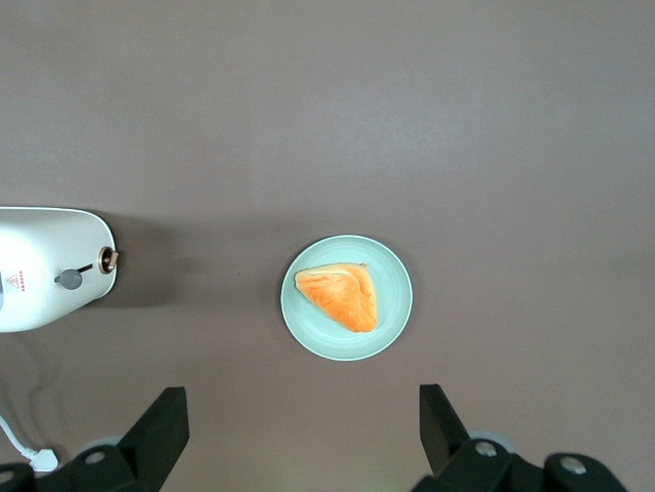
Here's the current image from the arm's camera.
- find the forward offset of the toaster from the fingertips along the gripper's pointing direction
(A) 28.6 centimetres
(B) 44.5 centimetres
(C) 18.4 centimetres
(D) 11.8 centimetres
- A
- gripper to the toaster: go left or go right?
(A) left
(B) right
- A
